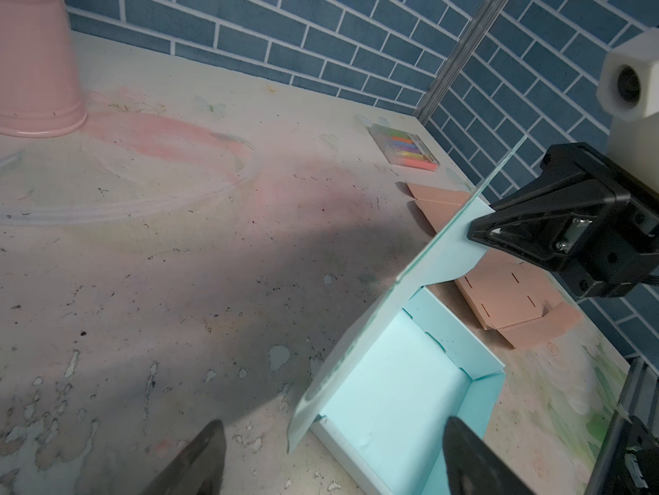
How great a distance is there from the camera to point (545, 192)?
0.20 meters

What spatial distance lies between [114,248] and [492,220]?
299mm

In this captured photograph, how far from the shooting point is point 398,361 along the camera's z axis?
0.897 ft

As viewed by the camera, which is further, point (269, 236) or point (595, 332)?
point (595, 332)

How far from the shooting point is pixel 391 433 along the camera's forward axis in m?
0.23

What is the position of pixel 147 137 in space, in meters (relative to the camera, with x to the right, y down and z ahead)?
(-0.204, -0.113, 0.323)

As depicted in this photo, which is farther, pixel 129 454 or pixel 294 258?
pixel 294 258

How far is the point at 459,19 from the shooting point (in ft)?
2.30

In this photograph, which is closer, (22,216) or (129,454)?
(129,454)

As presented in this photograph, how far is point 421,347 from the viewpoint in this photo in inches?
11.53

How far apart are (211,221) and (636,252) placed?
33.8cm

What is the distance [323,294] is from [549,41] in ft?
2.42

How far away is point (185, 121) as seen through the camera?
1.209 ft

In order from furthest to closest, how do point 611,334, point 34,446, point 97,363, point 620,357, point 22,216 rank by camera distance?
point 611,334, point 620,357, point 22,216, point 97,363, point 34,446

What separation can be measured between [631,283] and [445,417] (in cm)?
17.6

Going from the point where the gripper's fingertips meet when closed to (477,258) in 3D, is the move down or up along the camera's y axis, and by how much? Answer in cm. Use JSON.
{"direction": "up", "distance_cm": 4.8}

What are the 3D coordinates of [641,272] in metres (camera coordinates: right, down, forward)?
(0.205, 0.015, 0.179)

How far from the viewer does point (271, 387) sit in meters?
0.21

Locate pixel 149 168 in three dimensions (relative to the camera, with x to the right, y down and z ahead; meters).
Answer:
(-0.187, -0.075, 0.298)

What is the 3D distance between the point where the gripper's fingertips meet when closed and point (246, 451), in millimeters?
132

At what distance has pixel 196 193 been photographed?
30.4 centimetres

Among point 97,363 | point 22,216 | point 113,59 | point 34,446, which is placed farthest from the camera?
point 113,59

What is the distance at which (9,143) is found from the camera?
25.1 cm

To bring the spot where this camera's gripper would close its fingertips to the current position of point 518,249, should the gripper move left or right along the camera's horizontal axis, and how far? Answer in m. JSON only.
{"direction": "right", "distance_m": 0.147}

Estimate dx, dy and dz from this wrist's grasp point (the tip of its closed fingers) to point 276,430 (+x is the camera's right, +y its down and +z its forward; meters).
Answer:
(-0.040, 0.069, 0.108)

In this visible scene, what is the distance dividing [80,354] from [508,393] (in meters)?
0.42

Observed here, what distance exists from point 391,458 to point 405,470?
0.049 feet
